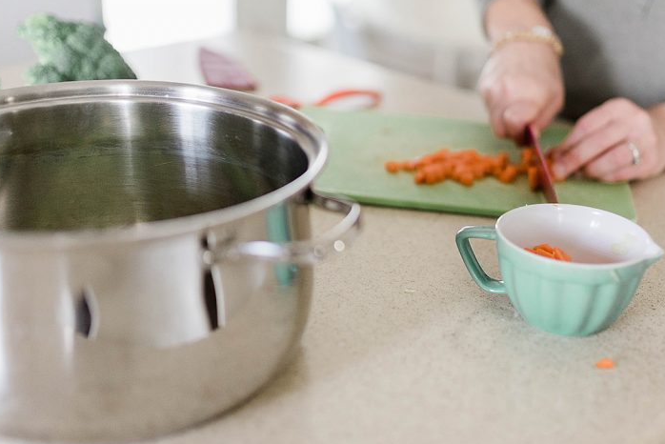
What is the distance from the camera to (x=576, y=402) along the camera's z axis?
0.60 m

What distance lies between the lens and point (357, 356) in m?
0.65

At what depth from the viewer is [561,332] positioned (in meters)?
0.67

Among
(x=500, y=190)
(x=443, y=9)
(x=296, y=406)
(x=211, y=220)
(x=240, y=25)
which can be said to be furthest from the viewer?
(x=240, y=25)

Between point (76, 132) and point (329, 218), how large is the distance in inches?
11.7

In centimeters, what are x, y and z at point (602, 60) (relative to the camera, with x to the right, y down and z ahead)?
(42, -25, 126)

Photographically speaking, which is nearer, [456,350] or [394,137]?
[456,350]

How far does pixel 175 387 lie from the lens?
0.53 metres

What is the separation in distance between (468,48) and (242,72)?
874mm

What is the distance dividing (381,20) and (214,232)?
5.43 ft

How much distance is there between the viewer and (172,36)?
3.00m

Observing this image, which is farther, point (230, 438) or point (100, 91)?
point (100, 91)

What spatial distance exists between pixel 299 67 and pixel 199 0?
71.0 inches

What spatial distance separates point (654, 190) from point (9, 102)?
72cm

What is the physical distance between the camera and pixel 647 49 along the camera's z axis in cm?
121

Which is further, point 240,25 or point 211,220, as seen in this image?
point 240,25

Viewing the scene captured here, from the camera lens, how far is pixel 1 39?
2317 millimetres

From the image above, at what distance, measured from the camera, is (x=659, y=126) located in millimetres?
1002

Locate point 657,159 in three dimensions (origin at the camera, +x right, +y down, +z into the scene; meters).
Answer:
(0.40, -0.08, 0.98)

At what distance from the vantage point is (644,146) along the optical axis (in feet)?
3.15

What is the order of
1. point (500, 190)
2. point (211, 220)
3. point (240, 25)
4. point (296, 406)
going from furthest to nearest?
point (240, 25), point (500, 190), point (296, 406), point (211, 220)

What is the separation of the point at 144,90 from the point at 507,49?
0.60 m

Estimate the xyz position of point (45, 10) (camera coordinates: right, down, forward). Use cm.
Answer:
(-82, -61, 239)
